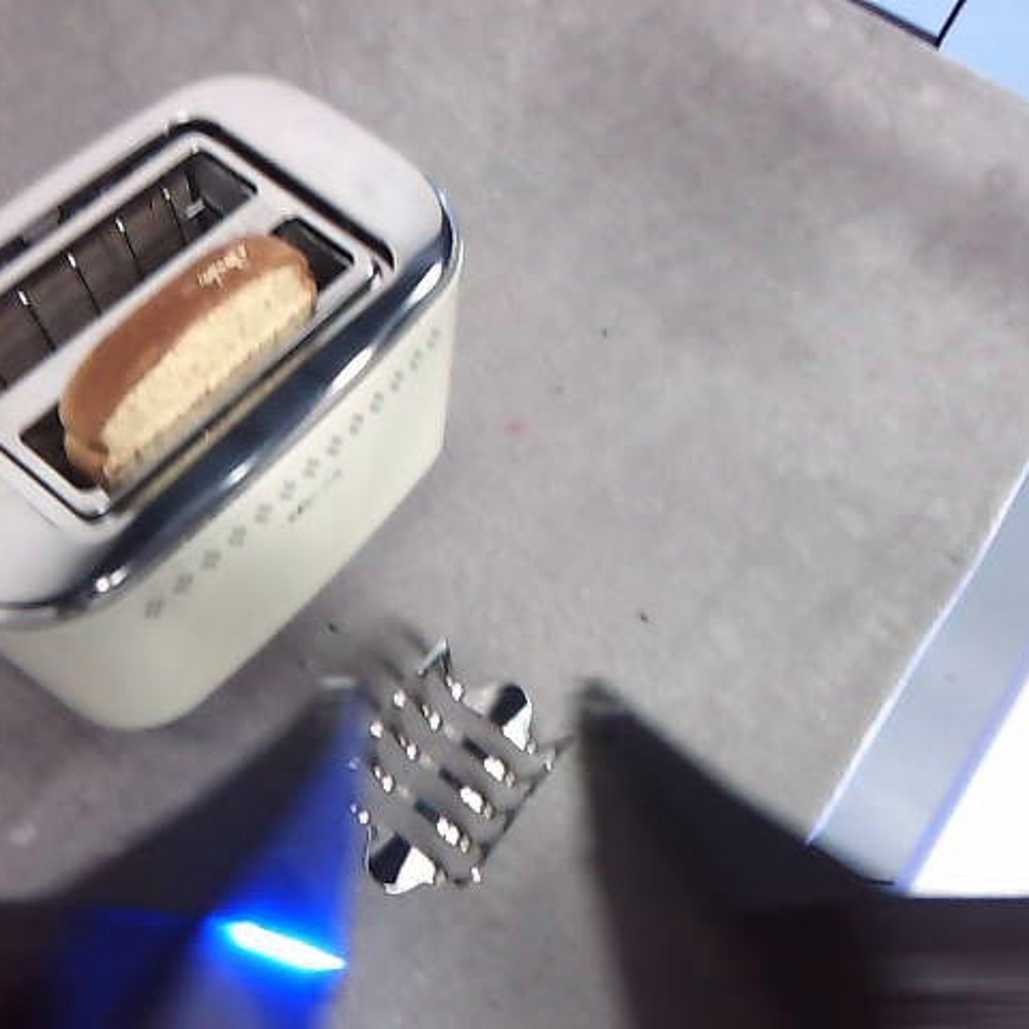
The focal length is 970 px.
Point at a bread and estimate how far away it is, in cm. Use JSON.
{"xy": [206, 333], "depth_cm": 32.9}
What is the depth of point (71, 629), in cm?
33.9
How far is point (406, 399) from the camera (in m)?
0.435
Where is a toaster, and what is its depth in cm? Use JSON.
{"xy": [136, 590], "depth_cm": 34.4}
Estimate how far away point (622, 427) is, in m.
0.580
